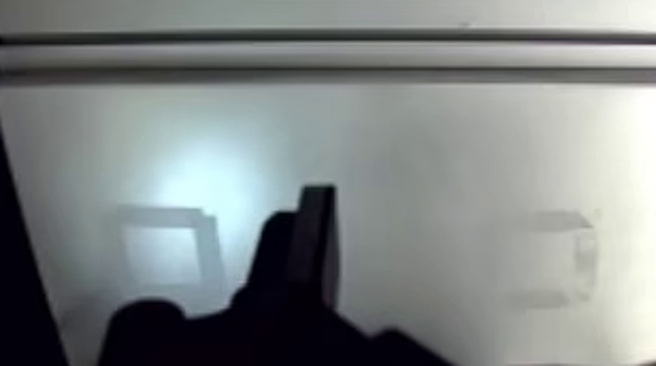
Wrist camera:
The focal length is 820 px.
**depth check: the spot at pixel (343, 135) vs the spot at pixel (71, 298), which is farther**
spot at pixel (71, 298)

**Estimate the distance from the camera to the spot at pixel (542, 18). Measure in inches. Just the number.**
21.0

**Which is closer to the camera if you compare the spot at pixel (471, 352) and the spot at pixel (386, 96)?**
spot at pixel (386, 96)

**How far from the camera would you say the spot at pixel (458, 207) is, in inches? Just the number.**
24.1

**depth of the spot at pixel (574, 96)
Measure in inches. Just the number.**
21.9

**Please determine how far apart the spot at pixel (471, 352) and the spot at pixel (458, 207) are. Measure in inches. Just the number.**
6.1

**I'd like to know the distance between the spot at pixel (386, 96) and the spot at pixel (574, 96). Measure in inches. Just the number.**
5.2

